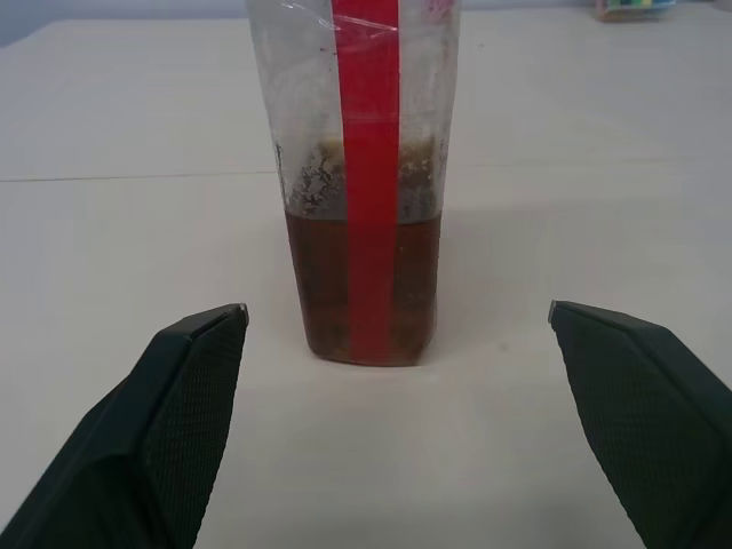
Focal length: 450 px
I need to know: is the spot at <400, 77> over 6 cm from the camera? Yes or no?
Yes
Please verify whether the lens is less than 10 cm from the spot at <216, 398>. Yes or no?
Yes
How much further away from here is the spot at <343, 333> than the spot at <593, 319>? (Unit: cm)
6.0 cm
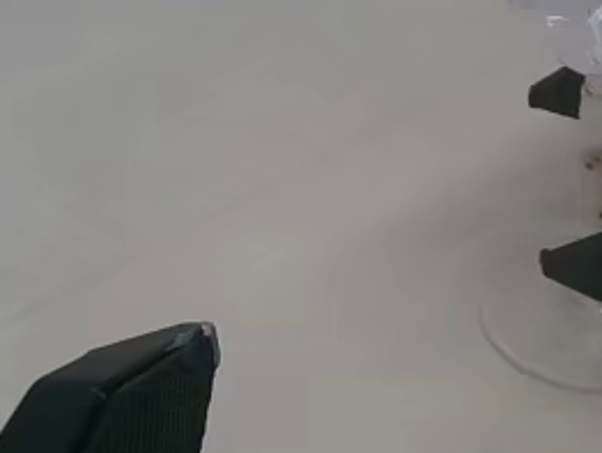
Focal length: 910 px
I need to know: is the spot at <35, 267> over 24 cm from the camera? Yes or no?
Yes
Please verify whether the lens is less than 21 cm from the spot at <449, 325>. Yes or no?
No
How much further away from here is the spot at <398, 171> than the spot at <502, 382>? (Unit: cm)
8.4 cm
